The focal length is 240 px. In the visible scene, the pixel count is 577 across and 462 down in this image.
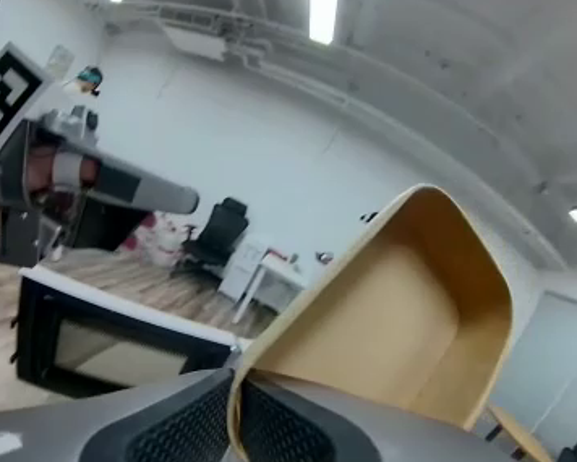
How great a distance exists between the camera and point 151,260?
9.715 ft

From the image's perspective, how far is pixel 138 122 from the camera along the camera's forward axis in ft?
11.580

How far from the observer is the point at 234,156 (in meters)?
3.506

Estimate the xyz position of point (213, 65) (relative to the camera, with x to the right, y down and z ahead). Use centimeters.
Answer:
(-112.6, -274.6, 351.5)

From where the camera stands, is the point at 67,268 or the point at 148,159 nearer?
the point at 67,268

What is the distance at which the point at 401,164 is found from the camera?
11.404 ft

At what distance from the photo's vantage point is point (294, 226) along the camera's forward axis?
348.4 cm

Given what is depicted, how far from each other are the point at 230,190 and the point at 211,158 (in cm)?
59.8

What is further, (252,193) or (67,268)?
(252,193)

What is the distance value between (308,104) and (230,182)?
1634mm

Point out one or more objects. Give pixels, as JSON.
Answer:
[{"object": "thin wall", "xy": [407, 321]}]

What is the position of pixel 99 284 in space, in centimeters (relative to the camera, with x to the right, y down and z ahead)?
(-182.8, 49.8, 189.4)

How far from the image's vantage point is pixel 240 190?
11.486 feet

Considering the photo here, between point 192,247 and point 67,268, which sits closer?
point 67,268

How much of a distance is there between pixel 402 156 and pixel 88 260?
170.50 inches

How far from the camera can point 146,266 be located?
2.744 m

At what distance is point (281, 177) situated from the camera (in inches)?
137.43

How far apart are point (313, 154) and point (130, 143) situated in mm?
3030
